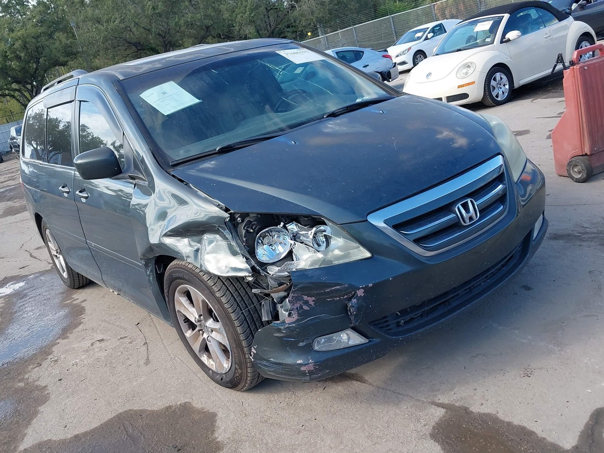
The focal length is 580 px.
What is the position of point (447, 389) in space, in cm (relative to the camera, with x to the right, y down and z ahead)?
(74, 82, 295)

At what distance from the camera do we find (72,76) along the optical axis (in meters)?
4.73

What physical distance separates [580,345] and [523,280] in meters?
0.83

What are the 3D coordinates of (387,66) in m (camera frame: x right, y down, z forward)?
(2.81, -5.22, 18.96)

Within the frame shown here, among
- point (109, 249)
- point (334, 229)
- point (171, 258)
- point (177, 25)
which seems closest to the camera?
point (334, 229)

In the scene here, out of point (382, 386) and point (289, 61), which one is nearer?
point (382, 386)

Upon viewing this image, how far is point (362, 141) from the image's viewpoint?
3.21 meters

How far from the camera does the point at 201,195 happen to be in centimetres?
301

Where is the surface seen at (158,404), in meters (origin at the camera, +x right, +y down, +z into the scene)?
(-0.86, 1.06, 3.50)

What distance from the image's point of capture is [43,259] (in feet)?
24.9

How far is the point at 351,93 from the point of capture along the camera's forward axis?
13.2 ft

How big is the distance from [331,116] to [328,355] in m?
1.61

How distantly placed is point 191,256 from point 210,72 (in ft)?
4.85

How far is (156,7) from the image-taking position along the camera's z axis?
3859 cm

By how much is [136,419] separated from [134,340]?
43.7 inches

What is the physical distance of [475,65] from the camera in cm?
966

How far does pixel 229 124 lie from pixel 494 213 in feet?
5.49

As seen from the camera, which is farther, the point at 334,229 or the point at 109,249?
the point at 109,249

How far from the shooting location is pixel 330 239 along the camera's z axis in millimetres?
2725

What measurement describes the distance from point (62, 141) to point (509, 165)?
10.9 ft

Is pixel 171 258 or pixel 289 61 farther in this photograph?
pixel 289 61

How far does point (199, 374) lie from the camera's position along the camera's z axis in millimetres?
3702

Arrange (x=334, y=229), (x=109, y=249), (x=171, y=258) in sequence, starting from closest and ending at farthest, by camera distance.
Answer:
(x=334, y=229), (x=171, y=258), (x=109, y=249)
